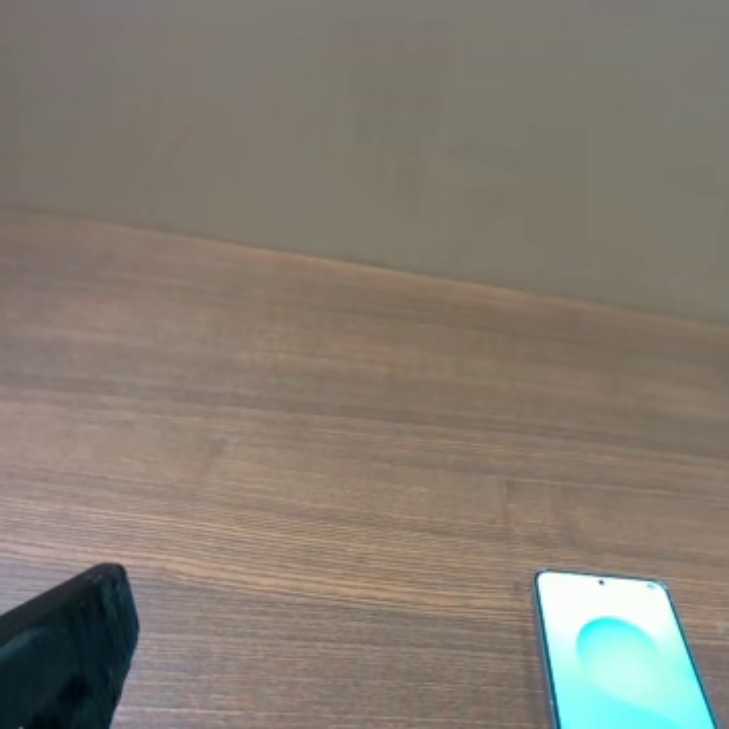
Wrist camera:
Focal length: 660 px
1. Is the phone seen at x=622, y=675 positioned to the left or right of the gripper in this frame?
Right
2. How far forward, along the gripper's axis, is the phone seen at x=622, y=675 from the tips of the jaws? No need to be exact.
13 cm
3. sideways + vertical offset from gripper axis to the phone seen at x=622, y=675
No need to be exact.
7 cm to the right; 18 cm down
